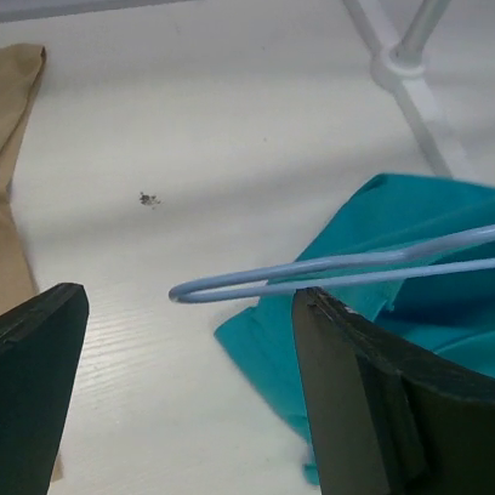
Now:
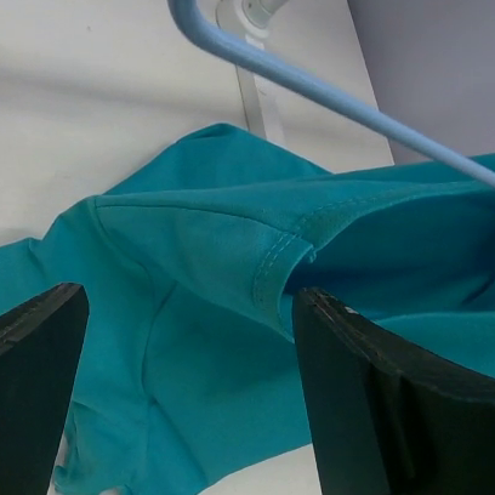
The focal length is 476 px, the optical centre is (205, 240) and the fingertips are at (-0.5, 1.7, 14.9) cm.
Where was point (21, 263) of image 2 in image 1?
[247, 326]
